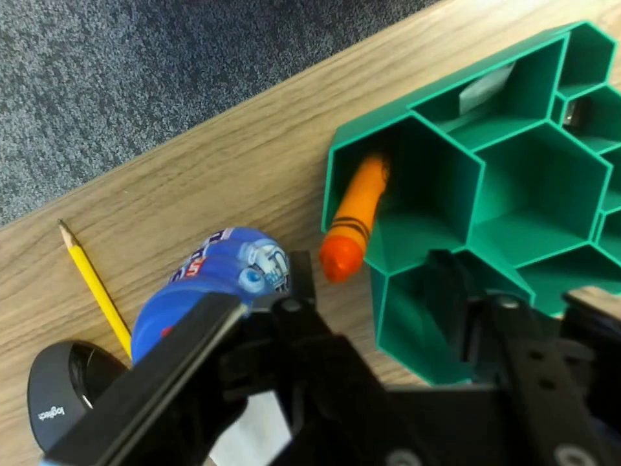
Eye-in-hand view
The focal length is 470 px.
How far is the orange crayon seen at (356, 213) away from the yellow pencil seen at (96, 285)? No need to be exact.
Close to 193 millimeters.
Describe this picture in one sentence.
A black robotic gripper is over a wooden surface with a green honeycomb-shaped organizer, a large orange crayon, a blue container, a yellow pencil and a black Logitech mouse.
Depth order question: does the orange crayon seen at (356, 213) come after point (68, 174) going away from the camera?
nope
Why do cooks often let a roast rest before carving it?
So it keeps more of its juices.
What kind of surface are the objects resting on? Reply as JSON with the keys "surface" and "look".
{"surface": "tabletop", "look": "light brown wood grain"}
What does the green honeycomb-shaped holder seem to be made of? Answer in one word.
Plastic
